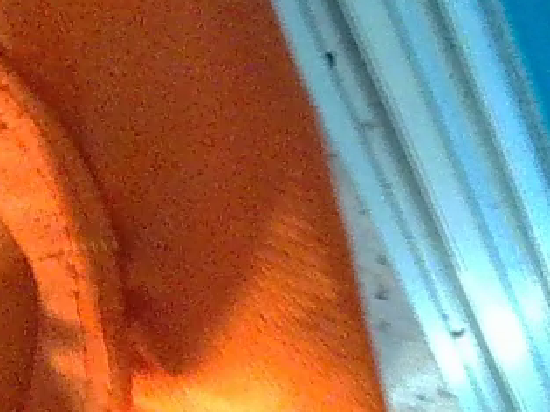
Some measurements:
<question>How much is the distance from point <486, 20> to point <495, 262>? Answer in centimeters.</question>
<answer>5.1 cm.</answer>
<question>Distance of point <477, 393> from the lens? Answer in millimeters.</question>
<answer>150 mm.</answer>
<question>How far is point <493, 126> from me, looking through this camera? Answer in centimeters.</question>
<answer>14.1 cm.</answer>
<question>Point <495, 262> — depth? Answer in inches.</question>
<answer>5.8 in.</answer>
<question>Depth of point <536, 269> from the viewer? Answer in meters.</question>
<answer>0.150 m.</answer>
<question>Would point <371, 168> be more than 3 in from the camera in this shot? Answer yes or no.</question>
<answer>Yes.</answer>
